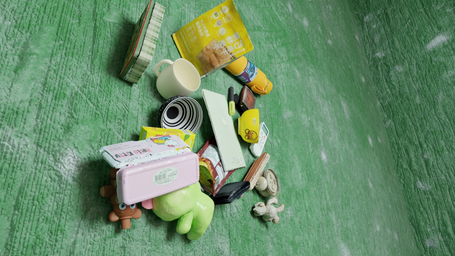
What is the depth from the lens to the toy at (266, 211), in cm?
105.4
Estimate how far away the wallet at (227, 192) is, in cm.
92.2
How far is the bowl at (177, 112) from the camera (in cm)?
87.0
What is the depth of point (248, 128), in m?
1.069
